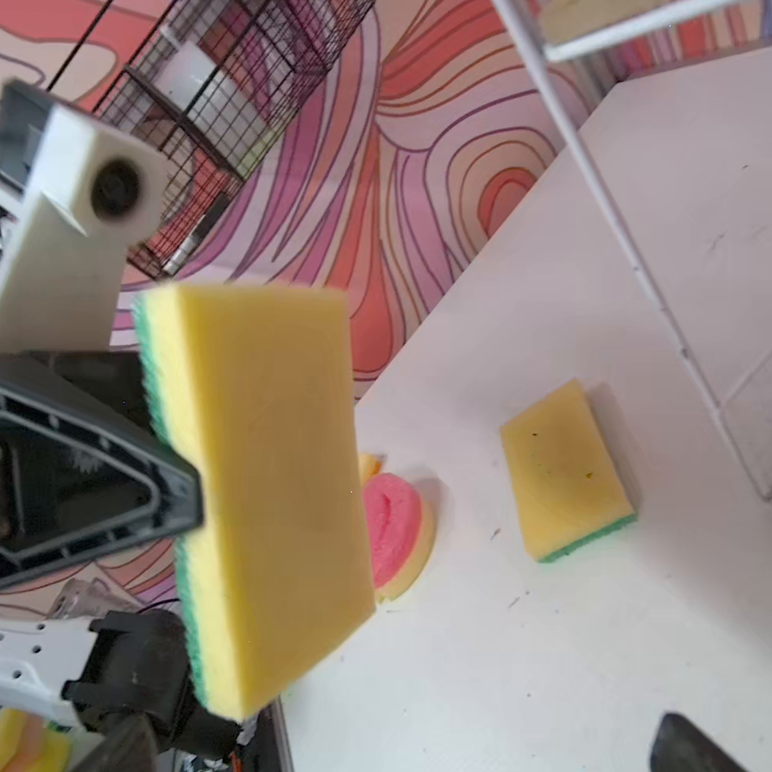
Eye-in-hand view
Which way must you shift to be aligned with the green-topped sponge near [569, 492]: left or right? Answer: Right
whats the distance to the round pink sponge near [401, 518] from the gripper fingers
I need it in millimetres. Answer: 337 mm
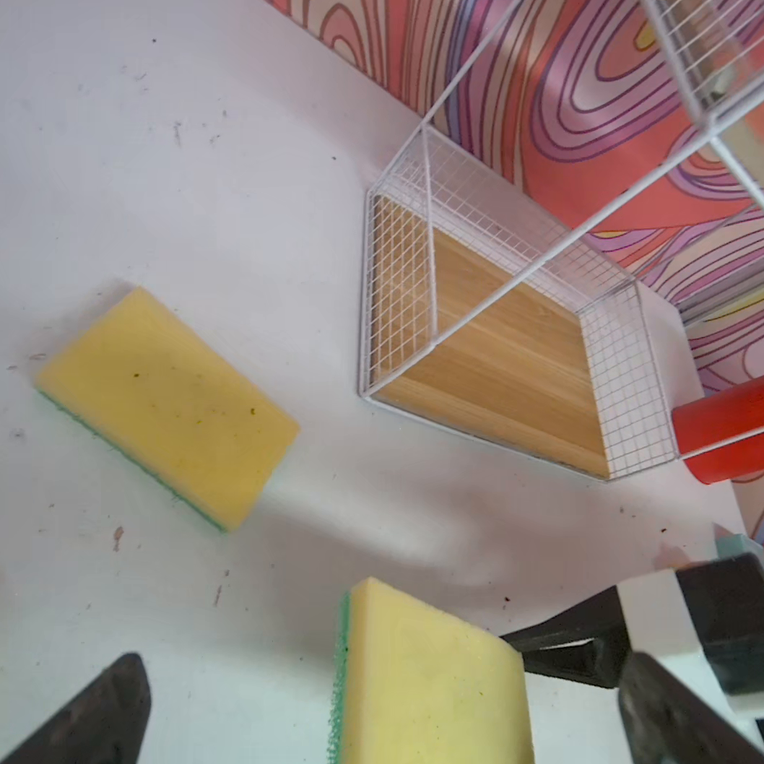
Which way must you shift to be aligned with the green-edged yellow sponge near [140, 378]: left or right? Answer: Left
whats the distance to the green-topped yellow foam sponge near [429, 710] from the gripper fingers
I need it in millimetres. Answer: 116 mm
